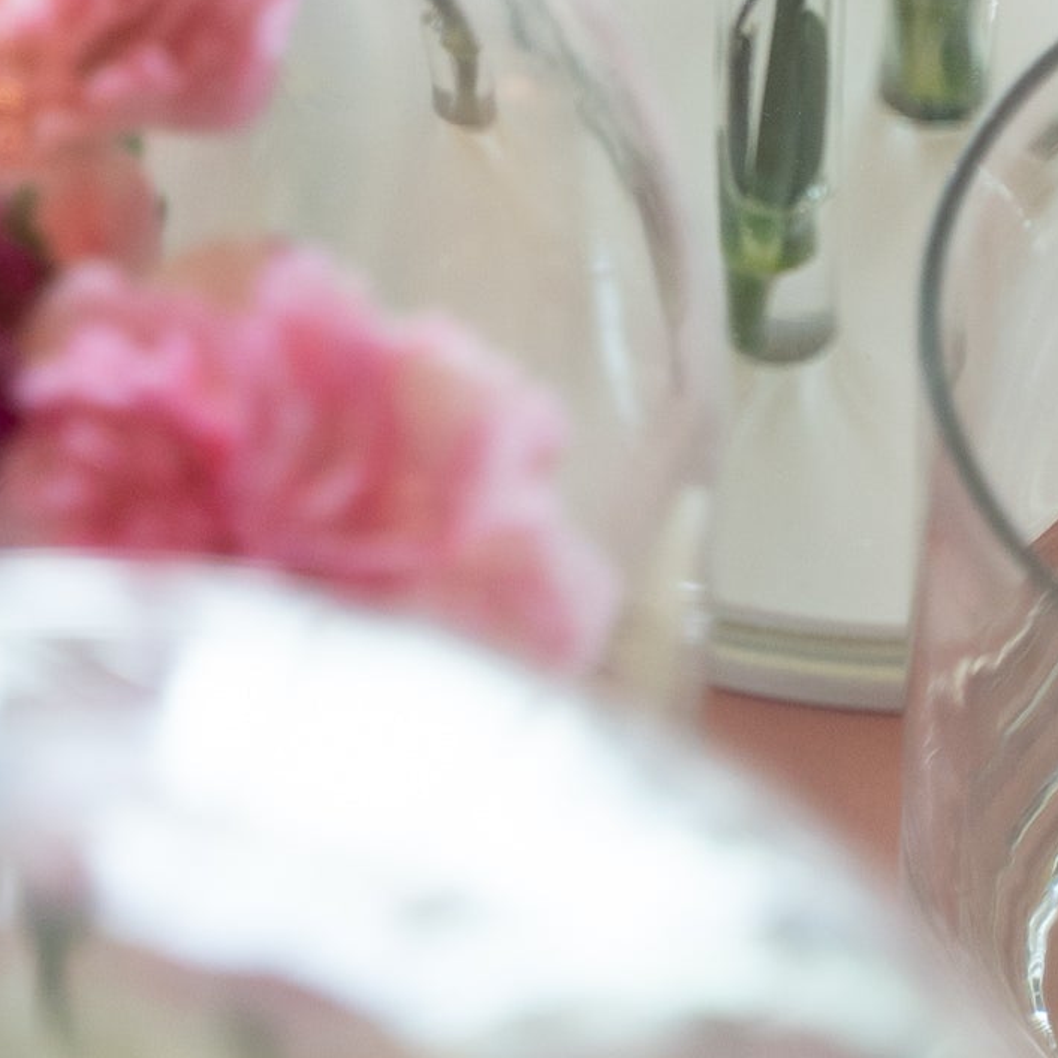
Q1. How long is the pink carnation at pixel (303,449), measured along its longest visible side? Use a full sentence.
A1. The object referred to as the pink carnation at pixel (303,449) is roughly 1.9 inches long.

Q2. From the camera, how far is the pink carnation at pixel (303,449)? Use a full sentence.
A2. Relative to the camera, the pink carnation at pixel (303,449) sits at a depth of 23.0 inches.

